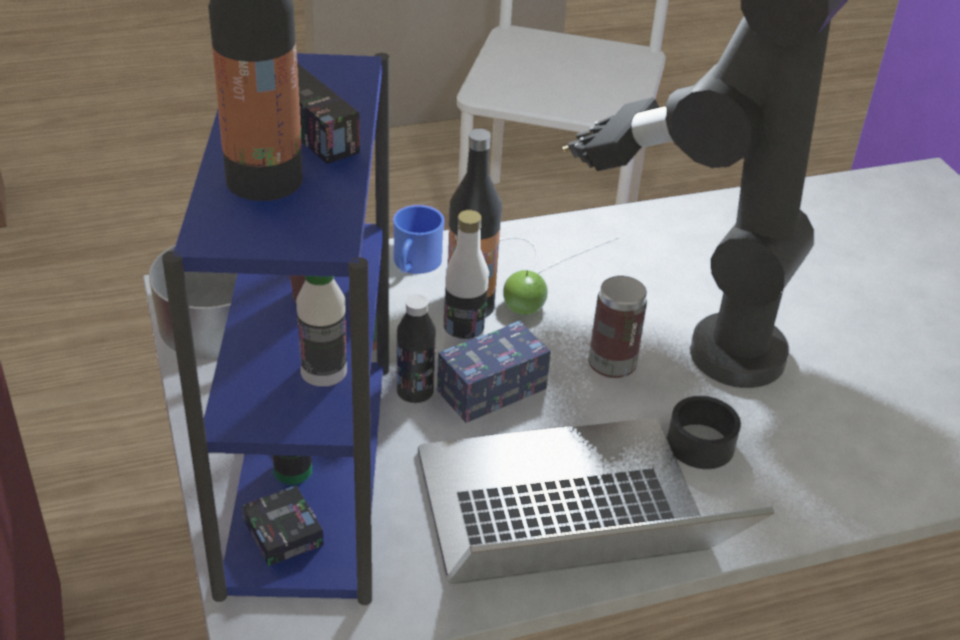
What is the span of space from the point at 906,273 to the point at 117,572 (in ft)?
4.942

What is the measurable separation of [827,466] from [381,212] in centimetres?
68.4

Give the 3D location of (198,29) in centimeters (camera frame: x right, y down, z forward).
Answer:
(-91.3, -94.2, 397.6)

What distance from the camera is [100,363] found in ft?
8.963

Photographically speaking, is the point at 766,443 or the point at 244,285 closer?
the point at 244,285

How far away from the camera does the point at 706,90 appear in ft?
4.923

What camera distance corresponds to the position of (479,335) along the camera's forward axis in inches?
69.12

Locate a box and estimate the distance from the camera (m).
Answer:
(282, 525), 1.460 m

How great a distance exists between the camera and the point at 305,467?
60.70 inches

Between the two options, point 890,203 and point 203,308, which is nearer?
point 203,308

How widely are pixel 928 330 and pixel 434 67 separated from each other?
194.4 centimetres

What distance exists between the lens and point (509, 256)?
1970 millimetres

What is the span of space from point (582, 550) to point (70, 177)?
236.0cm

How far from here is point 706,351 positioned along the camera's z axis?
5.772ft

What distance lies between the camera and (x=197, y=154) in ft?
11.173

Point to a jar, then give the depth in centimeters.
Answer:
(618,326), 168.9 centimeters

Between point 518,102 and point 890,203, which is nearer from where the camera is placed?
point 890,203

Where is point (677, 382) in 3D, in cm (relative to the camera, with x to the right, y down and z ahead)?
(28.3, 9.0, 175.7)

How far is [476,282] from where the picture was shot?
168.7 cm
